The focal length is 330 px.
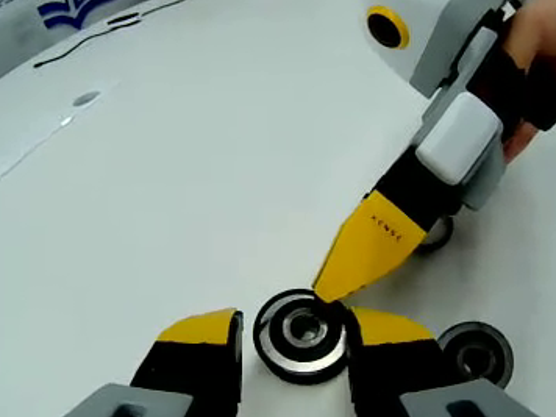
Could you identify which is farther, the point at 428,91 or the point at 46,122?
the point at 46,122

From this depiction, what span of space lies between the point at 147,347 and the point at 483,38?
8.51 inches

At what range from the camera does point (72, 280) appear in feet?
0.61

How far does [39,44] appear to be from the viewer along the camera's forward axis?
0.71 m

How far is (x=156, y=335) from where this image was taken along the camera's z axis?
0.16 m

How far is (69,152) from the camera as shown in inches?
11.62

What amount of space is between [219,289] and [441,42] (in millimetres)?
172

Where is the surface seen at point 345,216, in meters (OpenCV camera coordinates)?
(0.042, 0.005, 0.204)

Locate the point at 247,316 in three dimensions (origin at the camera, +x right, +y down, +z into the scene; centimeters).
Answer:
(-1.6, 5.7, 16.6)

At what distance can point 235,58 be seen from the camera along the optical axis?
40.5 centimetres

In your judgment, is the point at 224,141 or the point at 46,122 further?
the point at 46,122

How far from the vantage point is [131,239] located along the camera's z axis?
0.685 feet

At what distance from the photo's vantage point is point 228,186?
23.5cm

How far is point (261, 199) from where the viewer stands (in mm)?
223

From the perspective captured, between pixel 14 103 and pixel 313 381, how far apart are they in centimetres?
63.1

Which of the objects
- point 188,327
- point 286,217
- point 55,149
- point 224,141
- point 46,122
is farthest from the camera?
point 46,122

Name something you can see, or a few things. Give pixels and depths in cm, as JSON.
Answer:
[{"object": "wheel", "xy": [303, 335], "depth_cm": 13.8}]

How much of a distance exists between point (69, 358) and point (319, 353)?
140 mm
